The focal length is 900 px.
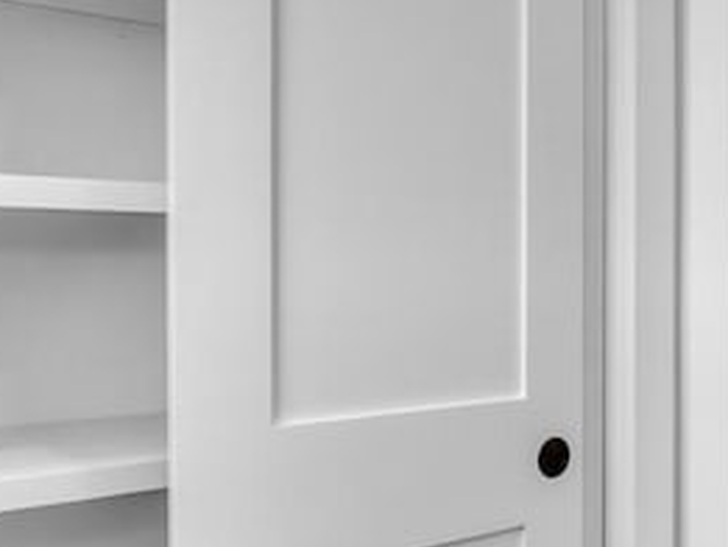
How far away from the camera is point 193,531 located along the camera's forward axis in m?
1.12

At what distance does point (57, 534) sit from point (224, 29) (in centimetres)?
89

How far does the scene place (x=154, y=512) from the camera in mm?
1636

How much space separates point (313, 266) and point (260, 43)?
283 millimetres

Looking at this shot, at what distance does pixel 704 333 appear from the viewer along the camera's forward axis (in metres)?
1.40

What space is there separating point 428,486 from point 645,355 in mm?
427

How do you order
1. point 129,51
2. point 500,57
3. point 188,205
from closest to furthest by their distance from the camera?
point 188,205 → point 500,57 → point 129,51

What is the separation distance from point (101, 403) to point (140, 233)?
0.29m

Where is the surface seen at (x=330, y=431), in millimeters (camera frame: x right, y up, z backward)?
(-39, -208, -1206)

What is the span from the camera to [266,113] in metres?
1.17

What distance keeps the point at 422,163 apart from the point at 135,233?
590mm

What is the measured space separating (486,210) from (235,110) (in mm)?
388

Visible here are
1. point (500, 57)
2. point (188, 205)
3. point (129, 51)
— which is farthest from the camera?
point (129, 51)

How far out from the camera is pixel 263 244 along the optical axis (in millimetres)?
1167

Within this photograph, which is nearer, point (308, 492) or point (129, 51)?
point (308, 492)

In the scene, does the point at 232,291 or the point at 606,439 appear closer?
the point at 232,291

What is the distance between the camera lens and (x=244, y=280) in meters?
1.15

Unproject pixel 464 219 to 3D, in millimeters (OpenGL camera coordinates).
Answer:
(150, 79, -1311)

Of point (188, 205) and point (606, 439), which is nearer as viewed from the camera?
point (188, 205)

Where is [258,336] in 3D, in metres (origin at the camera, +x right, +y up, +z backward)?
(-0.12, -0.08, -1.16)

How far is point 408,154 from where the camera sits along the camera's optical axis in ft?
4.17

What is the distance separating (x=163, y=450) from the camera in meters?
1.29

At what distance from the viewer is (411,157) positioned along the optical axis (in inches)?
50.2
